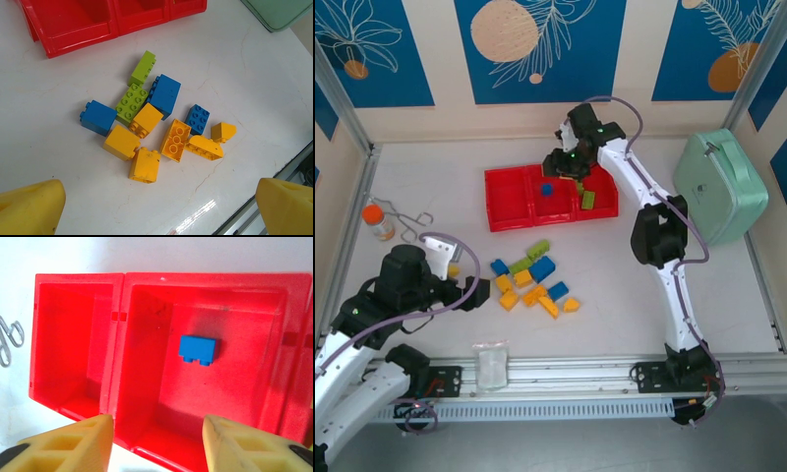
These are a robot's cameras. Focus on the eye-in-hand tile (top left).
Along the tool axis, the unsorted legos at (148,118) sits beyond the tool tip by 186 mm.
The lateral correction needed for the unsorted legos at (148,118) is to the left.
